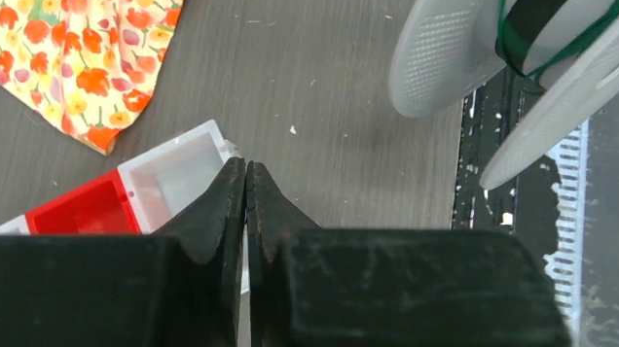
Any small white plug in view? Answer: no
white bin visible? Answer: yes
